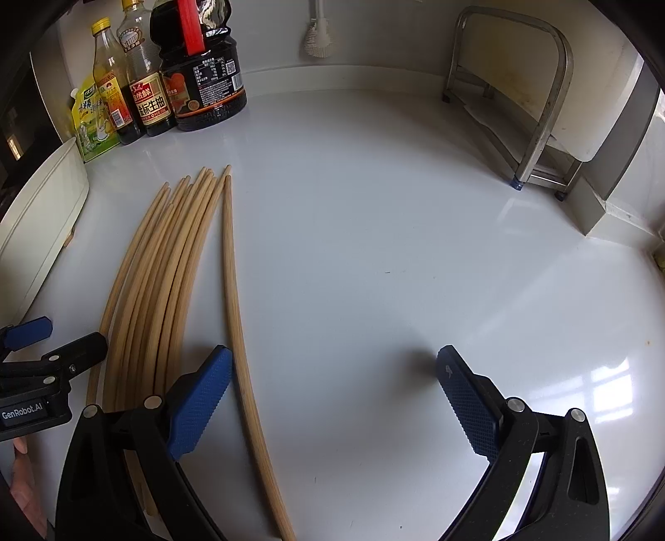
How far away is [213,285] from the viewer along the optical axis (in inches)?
5.32

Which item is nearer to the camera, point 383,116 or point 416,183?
point 416,183

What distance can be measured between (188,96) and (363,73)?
233mm

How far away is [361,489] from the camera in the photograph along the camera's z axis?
0.278ft

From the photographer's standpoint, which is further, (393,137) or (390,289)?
(393,137)

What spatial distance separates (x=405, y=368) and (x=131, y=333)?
152 mm

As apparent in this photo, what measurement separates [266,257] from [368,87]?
314 millimetres

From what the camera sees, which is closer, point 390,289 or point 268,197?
point 390,289

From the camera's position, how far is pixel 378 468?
9.0cm

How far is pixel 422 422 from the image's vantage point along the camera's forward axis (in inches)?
3.91

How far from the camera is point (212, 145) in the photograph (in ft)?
0.71

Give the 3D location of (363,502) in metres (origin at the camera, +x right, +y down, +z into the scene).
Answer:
(0.013, 0.096, 0.081)

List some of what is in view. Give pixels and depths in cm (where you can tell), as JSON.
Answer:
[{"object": "white brush", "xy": [317, 37]}, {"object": "metal rack", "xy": [536, 108]}, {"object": "white counter", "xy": [395, 249], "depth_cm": 14.6}]

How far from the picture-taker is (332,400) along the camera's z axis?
0.11 meters

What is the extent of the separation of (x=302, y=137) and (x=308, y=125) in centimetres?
2.6

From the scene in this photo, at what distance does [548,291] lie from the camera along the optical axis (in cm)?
13.0

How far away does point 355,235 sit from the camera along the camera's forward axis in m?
0.15

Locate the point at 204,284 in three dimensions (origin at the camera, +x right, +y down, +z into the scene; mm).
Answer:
(-75, 1, 136)
